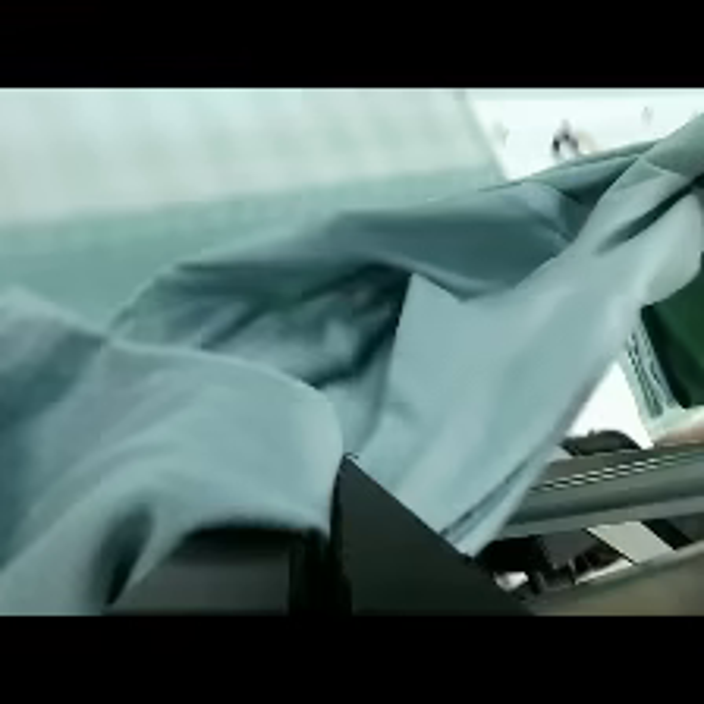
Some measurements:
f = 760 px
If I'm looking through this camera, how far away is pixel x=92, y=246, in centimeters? around 65.0 cm
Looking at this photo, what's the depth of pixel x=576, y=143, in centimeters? around 110.4 cm
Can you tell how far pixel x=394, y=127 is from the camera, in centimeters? around 91.6 cm
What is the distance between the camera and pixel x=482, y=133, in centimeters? around 100.0 cm
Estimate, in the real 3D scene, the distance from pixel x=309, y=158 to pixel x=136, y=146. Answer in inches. around 7.7 in
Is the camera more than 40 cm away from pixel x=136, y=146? yes
